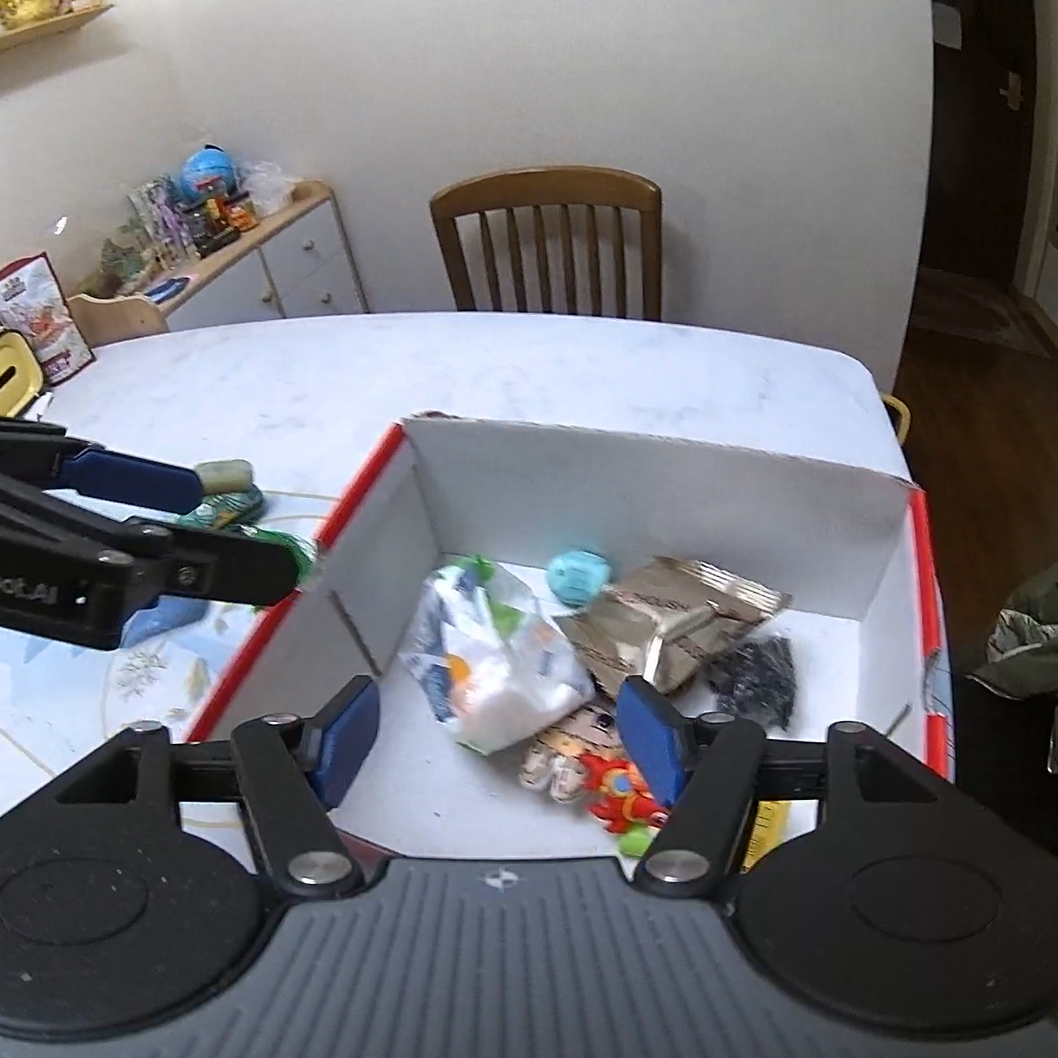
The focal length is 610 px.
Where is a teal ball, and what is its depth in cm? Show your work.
Pixel: (579, 575)
Edges: (555, 597), (597, 555)
Span in pixels = √((597 - 555)² + (597 - 555)²) = 59 px
Physical span ≈ 3.4 cm
Depth = focal length · physical span / span in pixels = 610 · 3.4 / 59 = 35.2 cm
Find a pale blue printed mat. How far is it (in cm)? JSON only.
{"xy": [57, 692], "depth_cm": 36.8}
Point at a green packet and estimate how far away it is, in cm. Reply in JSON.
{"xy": [224, 509], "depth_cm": 43.5}
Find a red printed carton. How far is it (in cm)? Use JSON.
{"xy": [37, 314], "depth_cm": 71.5}
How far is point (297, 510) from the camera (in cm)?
45.9
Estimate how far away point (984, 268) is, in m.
1.911
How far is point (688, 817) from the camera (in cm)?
6.6
